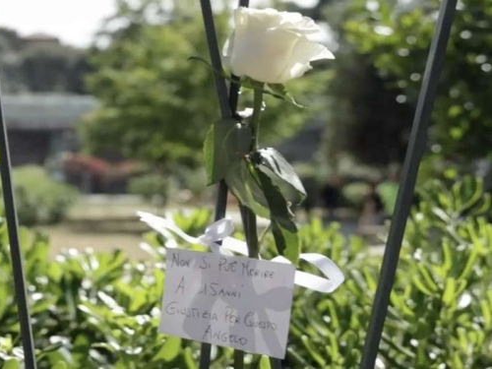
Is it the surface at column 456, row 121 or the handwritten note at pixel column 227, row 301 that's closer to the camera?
The handwritten note at pixel column 227, row 301
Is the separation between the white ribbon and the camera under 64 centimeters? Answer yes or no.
No
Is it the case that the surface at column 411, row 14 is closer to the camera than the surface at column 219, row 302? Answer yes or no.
No
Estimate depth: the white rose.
107.0 centimeters
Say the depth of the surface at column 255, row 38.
107.0 centimeters
